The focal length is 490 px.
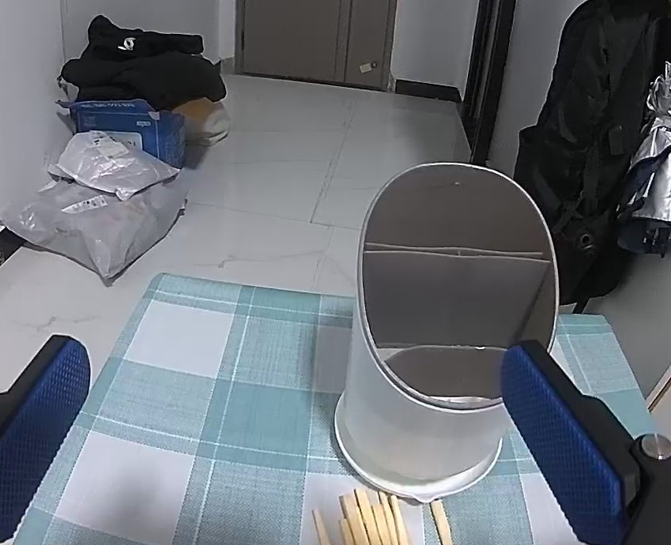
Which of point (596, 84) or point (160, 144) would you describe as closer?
point (596, 84)

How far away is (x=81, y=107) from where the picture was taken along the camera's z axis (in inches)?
45.64

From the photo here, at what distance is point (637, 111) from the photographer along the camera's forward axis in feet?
1.554

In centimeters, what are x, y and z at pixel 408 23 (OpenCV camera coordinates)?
(39.8, -126.8, 226.6)

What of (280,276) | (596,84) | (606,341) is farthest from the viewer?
(280,276)

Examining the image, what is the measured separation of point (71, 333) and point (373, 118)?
163.0 cm

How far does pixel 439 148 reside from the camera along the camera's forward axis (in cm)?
190.4

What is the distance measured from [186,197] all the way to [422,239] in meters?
1.160

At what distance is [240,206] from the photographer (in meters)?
1.392

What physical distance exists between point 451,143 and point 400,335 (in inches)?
72.53

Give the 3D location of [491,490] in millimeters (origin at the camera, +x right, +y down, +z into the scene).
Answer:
(108, 151, 301)

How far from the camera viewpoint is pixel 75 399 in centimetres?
9.4

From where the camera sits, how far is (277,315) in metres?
0.427

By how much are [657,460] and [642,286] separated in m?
0.613

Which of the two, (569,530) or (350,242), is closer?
(569,530)

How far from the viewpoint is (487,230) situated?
27.7 cm

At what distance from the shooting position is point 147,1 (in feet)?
5.011

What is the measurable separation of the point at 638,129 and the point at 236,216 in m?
1.076

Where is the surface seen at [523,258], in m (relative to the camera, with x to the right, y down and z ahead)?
(0.103, -0.005, 0.254)

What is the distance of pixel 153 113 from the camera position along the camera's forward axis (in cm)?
121.3

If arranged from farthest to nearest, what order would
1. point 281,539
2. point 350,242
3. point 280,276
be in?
point 350,242 → point 280,276 → point 281,539

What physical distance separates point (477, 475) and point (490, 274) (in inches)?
5.42

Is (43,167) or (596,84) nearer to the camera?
(596,84)
